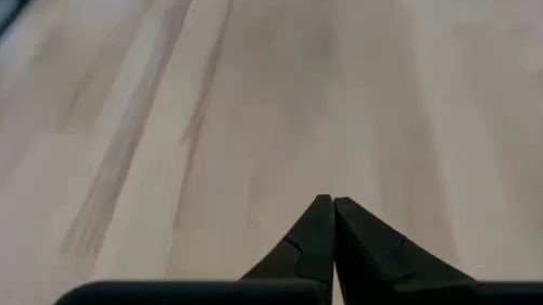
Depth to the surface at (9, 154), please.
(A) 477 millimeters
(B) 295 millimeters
B
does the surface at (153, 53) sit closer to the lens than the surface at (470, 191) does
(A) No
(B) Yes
A
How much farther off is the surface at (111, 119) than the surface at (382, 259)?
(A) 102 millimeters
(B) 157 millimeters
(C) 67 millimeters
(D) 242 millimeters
D
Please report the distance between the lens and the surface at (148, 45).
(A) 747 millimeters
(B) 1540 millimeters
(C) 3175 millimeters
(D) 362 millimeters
D
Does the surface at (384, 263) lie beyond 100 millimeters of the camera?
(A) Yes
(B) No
B
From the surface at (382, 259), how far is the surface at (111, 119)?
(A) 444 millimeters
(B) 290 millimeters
B
